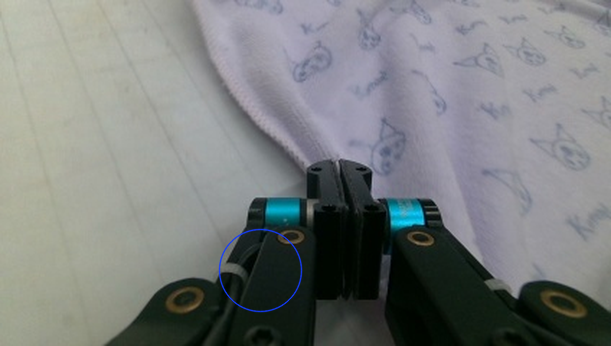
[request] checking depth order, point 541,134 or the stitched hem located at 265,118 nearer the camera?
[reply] the stitched hem located at 265,118
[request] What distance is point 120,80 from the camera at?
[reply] 13.1 centimeters
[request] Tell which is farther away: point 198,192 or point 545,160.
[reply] point 545,160
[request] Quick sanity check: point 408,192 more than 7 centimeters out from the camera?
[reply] yes
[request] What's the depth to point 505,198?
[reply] 12.3 centimeters
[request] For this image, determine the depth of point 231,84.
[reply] 12.6 centimeters
